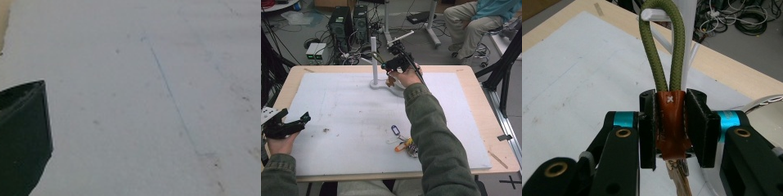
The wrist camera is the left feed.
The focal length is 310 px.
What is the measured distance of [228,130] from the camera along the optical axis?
21.9cm

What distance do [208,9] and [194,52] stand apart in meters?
0.106

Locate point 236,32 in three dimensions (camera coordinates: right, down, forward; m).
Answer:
(0.117, -0.073, 0.330)

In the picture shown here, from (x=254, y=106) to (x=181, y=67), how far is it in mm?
72

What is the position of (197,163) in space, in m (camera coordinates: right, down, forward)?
(0.043, 0.042, 0.197)

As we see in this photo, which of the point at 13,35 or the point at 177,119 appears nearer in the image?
the point at 177,119

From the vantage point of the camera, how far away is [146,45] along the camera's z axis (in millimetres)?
298

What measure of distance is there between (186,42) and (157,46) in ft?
0.105

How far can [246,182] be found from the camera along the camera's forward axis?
18.8 cm

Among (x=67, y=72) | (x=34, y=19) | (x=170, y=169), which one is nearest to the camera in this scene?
(x=170, y=169)

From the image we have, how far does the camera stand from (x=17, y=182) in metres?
0.074

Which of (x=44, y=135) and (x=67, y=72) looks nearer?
(x=44, y=135)

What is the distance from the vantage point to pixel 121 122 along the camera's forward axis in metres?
0.221

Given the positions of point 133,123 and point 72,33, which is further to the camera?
point 72,33

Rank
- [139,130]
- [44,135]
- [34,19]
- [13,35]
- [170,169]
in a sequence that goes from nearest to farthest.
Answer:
[44,135], [170,169], [139,130], [13,35], [34,19]

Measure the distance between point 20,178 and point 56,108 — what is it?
156 millimetres

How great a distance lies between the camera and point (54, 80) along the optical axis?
9.88 inches

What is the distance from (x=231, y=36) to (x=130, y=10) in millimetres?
117

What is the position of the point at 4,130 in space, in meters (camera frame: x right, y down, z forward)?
(-0.026, 0.007, 0.069)

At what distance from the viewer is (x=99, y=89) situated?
0.806 ft

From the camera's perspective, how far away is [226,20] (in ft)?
1.141

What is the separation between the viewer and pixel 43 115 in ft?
0.283
